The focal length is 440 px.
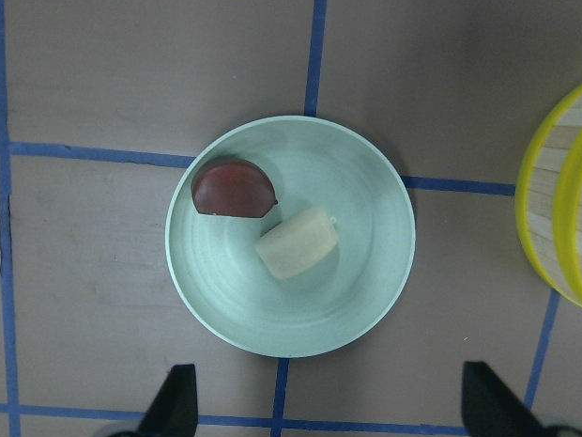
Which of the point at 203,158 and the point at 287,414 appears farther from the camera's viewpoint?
the point at 287,414

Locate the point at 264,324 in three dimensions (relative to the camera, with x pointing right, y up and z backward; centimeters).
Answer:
(-2.3, -9.2, -37.7)

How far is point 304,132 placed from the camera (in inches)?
13.29

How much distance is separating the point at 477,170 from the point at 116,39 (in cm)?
30.7

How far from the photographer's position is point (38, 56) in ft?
1.083

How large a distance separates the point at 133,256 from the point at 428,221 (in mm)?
253

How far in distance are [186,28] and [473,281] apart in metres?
0.320

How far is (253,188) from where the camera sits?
1.049ft

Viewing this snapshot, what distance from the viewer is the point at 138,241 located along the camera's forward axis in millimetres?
366

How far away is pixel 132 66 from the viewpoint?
33.5 cm

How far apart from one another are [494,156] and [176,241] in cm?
27.2

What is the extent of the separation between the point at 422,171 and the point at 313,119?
0.108m

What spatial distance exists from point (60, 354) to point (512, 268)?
409mm

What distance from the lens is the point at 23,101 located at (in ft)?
1.105

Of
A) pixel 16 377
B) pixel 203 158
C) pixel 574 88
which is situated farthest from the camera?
pixel 16 377

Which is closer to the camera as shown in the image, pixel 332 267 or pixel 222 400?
pixel 332 267

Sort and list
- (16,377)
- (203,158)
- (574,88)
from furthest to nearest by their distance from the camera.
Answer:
(16,377)
(574,88)
(203,158)

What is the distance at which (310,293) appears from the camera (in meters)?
0.379

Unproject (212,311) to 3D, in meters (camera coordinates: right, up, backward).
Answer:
(-0.066, -0.078, -0.366)

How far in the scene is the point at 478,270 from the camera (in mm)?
387

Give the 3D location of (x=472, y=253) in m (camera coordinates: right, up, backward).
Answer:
(0.160, -0.031, -0.383)

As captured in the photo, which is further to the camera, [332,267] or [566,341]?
[566,341]

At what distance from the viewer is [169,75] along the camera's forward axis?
1.108 feet
